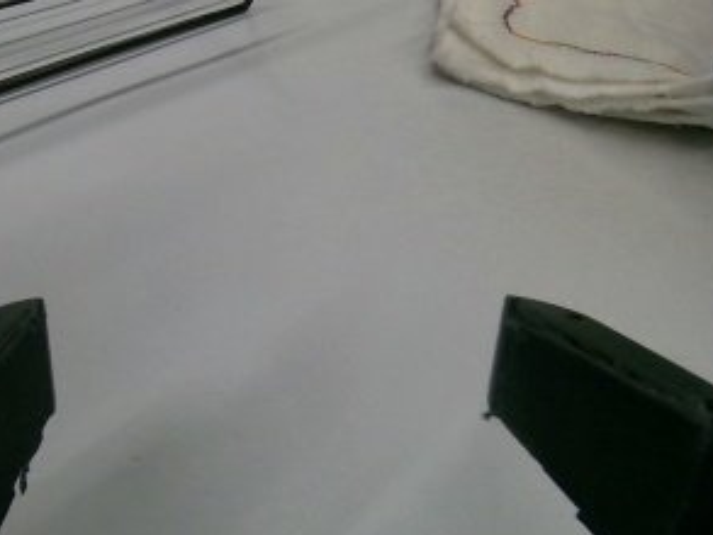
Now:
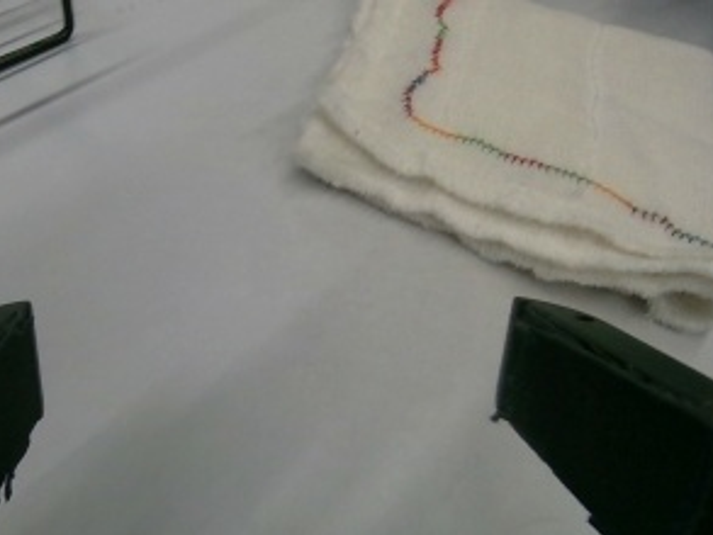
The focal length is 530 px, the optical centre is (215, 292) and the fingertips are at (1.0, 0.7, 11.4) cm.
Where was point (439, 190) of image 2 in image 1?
[544, 75]
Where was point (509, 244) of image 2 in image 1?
[609, 95]
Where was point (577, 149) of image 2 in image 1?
[639, 46]
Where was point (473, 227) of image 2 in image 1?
[576, 92]
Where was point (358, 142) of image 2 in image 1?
[482, 46]
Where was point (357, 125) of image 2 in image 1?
[480, 33]
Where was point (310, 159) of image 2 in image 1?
[447, 59]
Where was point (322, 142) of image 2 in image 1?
[455, 46]
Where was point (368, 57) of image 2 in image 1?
out of view
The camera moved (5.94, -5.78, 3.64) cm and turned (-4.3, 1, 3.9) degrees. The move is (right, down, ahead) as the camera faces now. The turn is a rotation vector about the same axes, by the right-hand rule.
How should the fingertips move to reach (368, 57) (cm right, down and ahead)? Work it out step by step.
Same point in image 1: out of view, so can't triangulate
Depth by eye ≈ 20.3 cm
Right of the camera = (x - centre x) · depth / focal length = (368 - 215) · 20.3 / 530 = 5.9 cm
Down from the camera = (y - centre y) · depth / focal length = (57 - 292) · 20.3 / 530 = -9.0 cm
From the fingertips = (right, down, depth) - fingertips = (5.9, -9.0, 20.3) - (1.0, 0.7, 11.4) = (4.9, -9.7, 8.9) cm
Is that point where the fingertips would close? no
